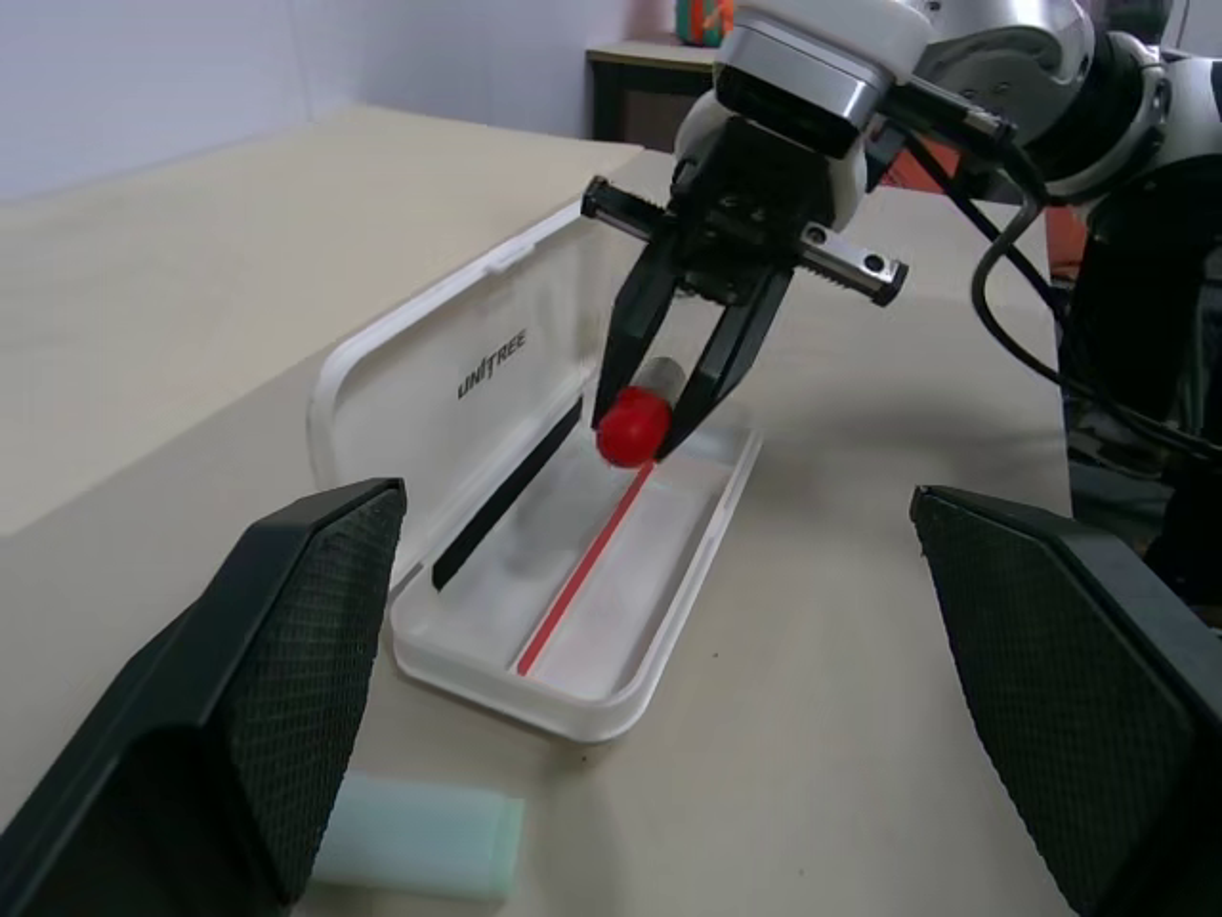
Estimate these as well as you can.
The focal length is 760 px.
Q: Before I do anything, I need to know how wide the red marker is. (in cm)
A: Around 1.9 cm, I'd say.
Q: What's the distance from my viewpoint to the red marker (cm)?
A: 22.7 cm, roughly.
